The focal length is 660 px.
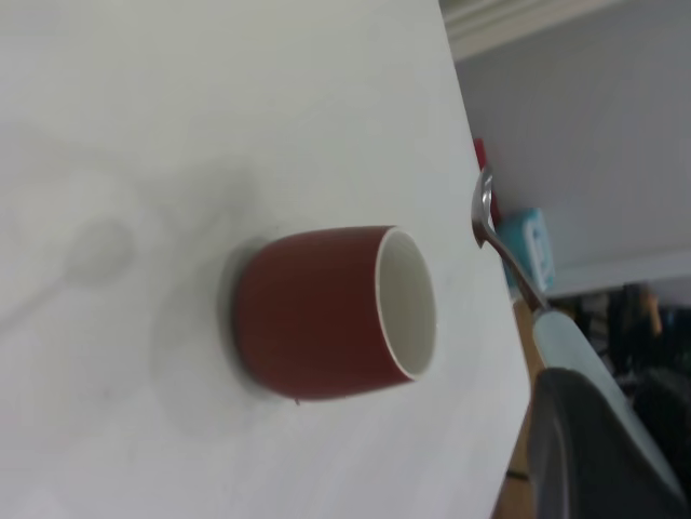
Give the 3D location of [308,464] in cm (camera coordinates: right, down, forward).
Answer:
(-2.6, 11.7, 39.3)

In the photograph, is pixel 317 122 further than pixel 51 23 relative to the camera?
Yes

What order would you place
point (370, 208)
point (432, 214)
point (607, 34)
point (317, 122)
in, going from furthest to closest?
point (607, 34), point (432, 214), point (370, 208), point (317, 122)

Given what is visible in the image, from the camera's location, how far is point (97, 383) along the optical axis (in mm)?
271

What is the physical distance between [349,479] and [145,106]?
26.1 centimetres

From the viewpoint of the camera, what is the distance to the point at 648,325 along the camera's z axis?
13.236 feet

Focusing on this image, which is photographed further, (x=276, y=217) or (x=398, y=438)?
(x=398, y=438)

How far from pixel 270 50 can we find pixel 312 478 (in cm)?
27.1

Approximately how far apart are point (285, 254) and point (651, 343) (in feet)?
13.698

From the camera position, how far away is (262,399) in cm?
36.2

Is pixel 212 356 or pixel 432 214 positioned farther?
pixel 432 214

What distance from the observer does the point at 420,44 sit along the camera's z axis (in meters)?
0.709

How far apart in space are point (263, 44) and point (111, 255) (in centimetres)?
20.2

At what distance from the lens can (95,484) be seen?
263 mm

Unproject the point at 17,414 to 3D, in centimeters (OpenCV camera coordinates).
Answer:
(-12.0, 5.3, 23.9)

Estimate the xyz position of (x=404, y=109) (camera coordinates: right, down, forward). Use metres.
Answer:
(0.049, -0.150, 0.632)

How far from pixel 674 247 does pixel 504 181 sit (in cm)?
36.5

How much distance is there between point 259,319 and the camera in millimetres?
329

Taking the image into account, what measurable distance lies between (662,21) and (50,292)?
3.874 ft

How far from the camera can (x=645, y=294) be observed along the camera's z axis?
4.005 meters

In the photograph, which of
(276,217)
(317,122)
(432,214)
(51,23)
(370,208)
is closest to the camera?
(51,23)

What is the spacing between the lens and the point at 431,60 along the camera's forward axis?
73.1cm

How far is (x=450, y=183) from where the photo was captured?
0.722 meters
